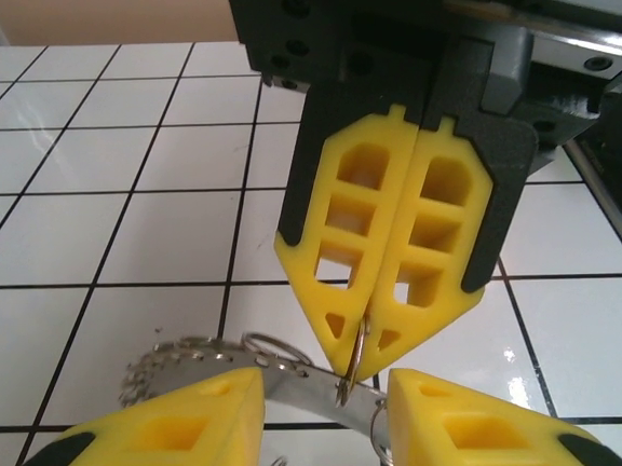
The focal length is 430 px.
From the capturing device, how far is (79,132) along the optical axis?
0.445 m

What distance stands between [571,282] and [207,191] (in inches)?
11.69

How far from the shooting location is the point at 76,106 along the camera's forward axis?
479mm

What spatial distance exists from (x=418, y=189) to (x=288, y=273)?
0.116ft

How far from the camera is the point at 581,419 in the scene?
0.239 metres

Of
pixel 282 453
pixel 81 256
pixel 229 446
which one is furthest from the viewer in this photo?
pixel 81 256

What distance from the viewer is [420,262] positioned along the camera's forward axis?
9.8cm

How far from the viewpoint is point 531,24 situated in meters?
0.097

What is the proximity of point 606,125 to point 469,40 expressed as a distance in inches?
14.17

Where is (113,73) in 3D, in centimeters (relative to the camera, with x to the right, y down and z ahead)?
(-24.1, -19.5, 52.5)

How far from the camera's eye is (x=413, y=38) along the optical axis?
0.313 ft

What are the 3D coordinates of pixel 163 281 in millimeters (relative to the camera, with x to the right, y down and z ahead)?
(-108, 35, 315)

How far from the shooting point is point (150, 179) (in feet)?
1.285

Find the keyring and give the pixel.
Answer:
(278,346)

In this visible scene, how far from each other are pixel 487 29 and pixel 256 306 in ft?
0.787

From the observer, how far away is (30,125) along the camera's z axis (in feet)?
1.494

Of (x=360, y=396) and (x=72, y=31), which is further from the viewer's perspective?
(x=72, y=31)

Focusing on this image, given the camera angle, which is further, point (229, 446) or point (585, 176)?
point (585, 176)
